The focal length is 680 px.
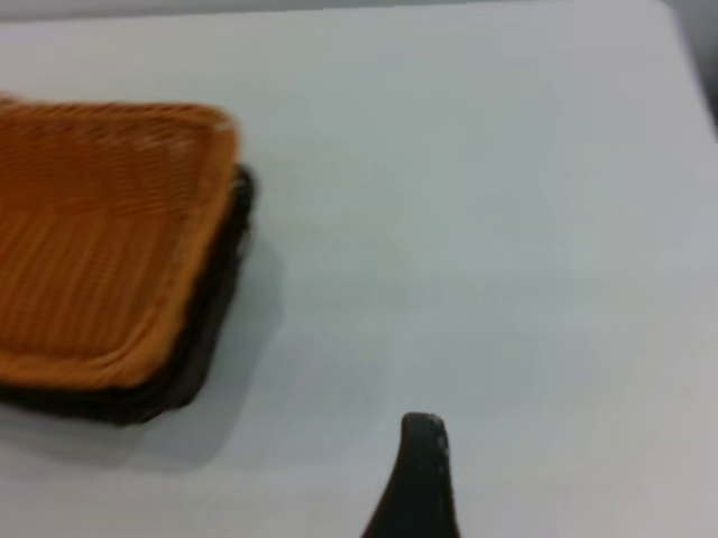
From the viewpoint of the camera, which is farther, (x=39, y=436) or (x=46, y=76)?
(x=46, y=76)

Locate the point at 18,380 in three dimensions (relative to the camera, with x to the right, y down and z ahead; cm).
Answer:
(-18.0, 5.7, 37.0)

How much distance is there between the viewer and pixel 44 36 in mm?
747

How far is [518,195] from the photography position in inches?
23.26

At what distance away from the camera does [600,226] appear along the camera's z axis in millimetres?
568

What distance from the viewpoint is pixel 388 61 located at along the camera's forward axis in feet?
2.278

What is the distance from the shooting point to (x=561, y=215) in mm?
576

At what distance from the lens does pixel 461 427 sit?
48.1 cm

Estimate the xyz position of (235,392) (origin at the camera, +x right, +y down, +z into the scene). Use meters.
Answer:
(-0.087, 0.087, 0.506)

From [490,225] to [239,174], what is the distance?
8.70 inches

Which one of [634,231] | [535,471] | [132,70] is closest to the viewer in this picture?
[535,471]

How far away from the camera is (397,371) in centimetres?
50.7

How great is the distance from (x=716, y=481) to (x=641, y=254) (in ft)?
0.596

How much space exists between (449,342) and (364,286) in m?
0.083

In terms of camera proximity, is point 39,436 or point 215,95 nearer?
point 39,436

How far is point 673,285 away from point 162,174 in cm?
39.6

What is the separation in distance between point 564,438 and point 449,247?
0.582 ft

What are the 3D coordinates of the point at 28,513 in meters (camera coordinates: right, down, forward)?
(-0.220, 0.163, 0.467)

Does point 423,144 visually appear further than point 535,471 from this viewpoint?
Yes

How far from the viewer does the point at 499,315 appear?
20.79 inches

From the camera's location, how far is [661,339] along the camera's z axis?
510mm

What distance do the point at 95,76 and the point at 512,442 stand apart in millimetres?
543

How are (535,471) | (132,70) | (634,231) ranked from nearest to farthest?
(535,471), (634,231), (132,70)
